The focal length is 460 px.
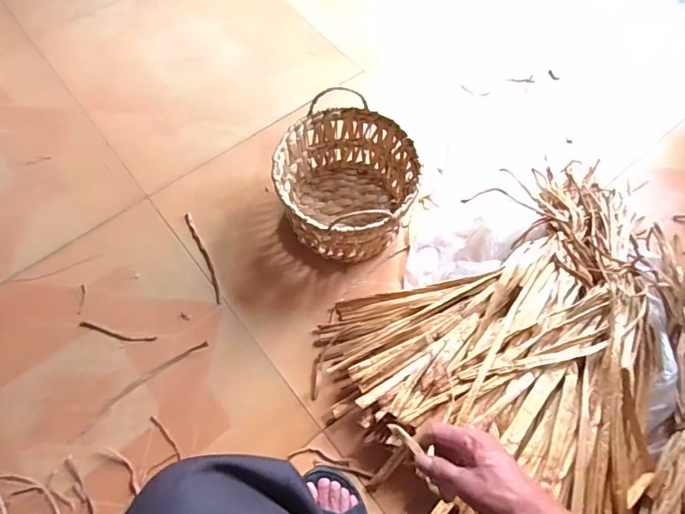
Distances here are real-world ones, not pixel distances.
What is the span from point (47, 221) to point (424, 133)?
2.682ft

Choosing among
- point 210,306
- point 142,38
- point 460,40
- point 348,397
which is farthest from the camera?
point 460,40

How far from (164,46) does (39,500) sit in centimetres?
97.9

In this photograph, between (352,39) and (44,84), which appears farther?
(352,39)

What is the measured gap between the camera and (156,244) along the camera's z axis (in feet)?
2.965

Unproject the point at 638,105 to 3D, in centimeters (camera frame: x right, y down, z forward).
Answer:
(70.8, -36.2, 108.9)

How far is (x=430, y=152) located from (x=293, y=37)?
465 mm

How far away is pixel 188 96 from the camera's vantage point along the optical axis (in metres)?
1.062

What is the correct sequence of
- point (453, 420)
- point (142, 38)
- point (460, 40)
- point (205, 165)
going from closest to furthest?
point (453, 420), point (205, 165), point (142, 38), point (460, 40)

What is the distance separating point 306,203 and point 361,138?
6.76 inches

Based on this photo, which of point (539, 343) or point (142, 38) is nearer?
point (539, 343)

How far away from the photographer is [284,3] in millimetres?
1201

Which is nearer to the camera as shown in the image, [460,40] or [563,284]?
[563,284]

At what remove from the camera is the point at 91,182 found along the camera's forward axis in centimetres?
96.8

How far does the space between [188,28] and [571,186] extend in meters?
0.984

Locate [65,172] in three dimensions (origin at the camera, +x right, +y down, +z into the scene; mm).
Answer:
(-589, -179, 975)

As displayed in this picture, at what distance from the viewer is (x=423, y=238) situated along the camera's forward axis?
3.123ft

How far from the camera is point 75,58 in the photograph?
3.656 ft

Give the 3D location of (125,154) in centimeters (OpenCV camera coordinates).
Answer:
(-47.3, -22.4, 99.8)

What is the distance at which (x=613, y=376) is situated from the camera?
703 millimetres

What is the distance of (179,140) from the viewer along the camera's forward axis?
3.321 feet

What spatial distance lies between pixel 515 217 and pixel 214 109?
70.3 centimetres

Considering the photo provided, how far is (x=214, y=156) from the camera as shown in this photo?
1008mm
